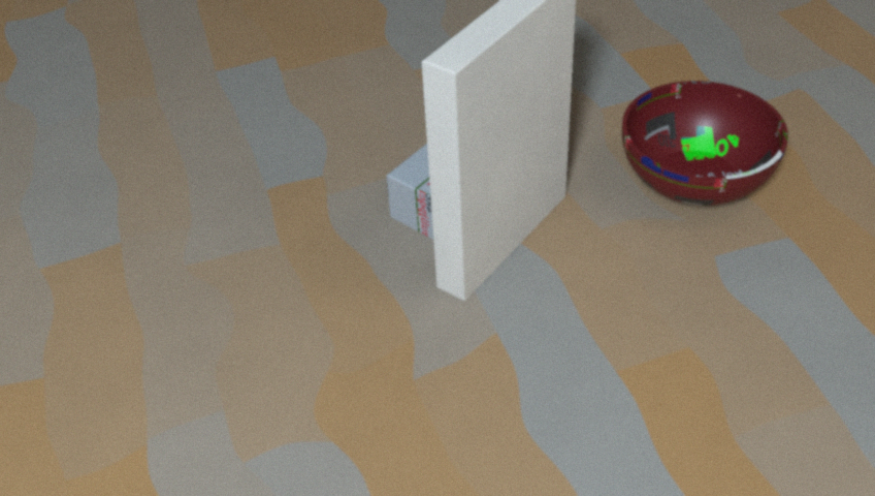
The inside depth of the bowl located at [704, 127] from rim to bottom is 37 mm.
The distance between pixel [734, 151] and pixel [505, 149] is 182 mm.
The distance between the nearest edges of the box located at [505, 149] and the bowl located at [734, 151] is 34 mm.
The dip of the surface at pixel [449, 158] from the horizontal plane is 90°.
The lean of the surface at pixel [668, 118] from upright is 30°.
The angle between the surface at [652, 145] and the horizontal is 45°.
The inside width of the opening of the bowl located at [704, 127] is 91 mm.
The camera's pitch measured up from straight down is 46°.
